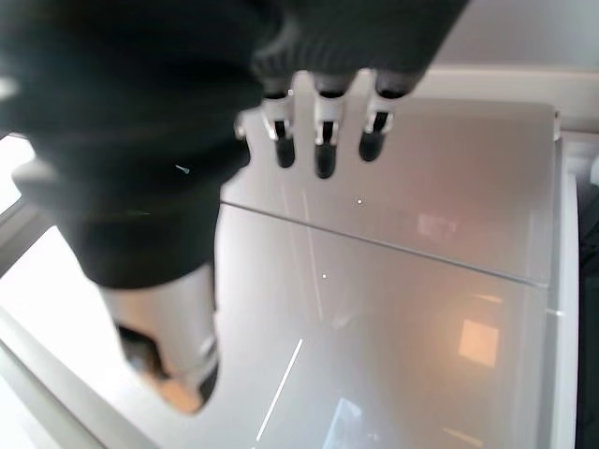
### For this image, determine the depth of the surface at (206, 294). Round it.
Approx. 3 inches.

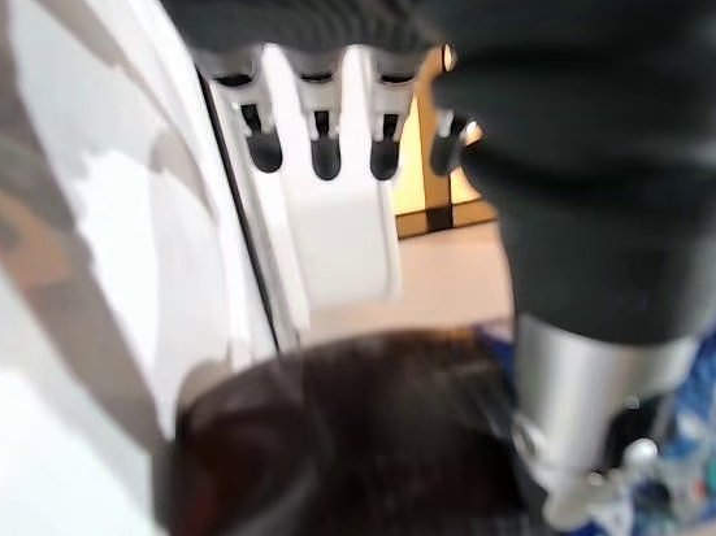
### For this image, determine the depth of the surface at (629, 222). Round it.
Approx. 2 inches.

